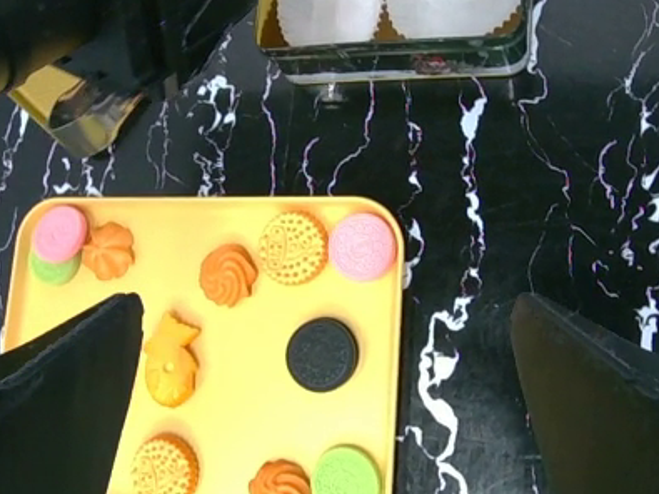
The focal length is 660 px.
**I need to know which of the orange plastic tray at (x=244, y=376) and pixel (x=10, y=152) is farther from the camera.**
pixel (x=10, y=152)

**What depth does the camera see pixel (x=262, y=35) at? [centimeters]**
43

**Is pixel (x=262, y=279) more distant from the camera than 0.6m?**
no

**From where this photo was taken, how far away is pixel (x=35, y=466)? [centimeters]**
10

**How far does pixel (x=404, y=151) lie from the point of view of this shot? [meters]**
0.43

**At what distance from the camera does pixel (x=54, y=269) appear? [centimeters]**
49

